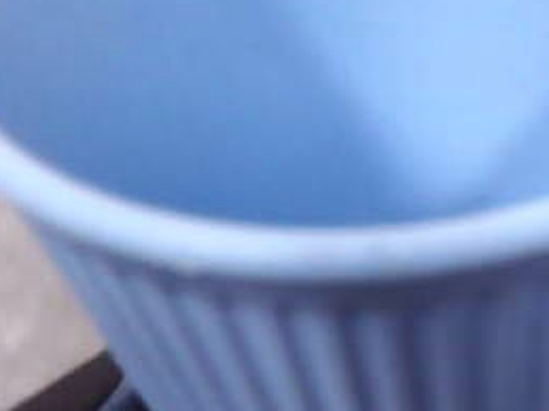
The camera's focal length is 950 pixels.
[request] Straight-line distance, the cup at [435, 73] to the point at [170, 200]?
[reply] Roughly 0.04 m in a straight line.
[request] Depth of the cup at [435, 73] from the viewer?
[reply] Close to 0.13 m.
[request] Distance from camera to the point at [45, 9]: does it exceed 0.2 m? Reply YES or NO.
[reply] NO
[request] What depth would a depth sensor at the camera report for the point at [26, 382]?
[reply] It's roughly 0.23 m from the lens.
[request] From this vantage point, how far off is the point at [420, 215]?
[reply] Close to 0.14 m.
